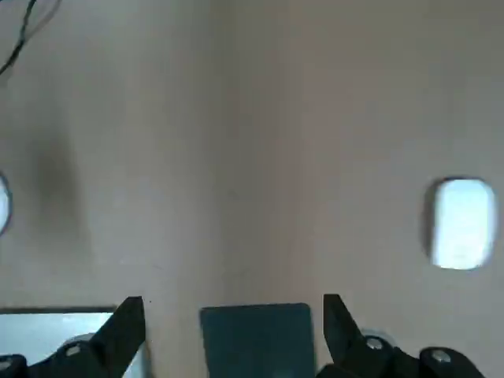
1. Whether the mouse at (461, 223) is to the gripper's right.
yes
2. So how far away from us is the mouse at (461, 223) in this picture, in centimeters? Reply in plain English.
Maybe 36.3 cm.
